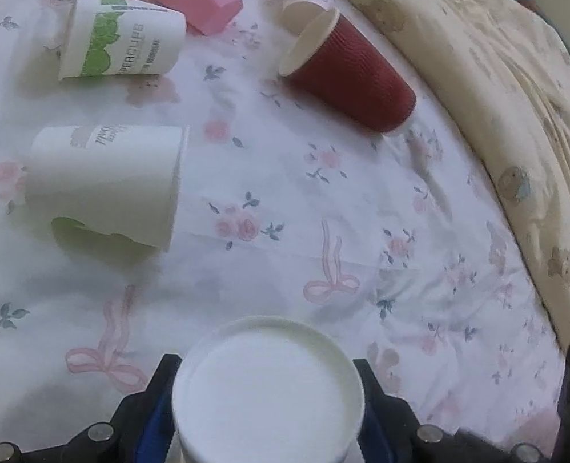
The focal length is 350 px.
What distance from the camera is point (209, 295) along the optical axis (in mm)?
218

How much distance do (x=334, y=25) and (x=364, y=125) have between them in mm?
117

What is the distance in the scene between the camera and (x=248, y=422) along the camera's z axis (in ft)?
0.257

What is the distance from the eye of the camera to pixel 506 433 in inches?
11.78

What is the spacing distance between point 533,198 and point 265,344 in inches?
19.31

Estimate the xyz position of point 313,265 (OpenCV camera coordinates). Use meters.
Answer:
(0.022, 0.025, 0.263)

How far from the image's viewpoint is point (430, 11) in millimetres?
405

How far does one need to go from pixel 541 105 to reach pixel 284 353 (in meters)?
0.756

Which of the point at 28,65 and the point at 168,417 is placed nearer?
the point at 168,417

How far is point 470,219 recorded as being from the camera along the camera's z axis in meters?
0.387

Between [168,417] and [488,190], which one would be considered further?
[488,190]

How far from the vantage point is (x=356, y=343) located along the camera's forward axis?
0.263 meters

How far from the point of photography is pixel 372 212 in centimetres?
31.5

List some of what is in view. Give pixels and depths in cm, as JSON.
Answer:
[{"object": "cream quilt", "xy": [519, 98], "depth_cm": 50.3}, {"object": "cream cartoon-print paper cup", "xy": [267, 411], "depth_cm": 8.0}]

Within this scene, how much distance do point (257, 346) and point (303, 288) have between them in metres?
0.163

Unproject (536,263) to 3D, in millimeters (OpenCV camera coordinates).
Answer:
(375, 34, 424)

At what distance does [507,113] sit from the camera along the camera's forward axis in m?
0.412

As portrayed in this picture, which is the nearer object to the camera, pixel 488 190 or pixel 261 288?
pixel 261 288
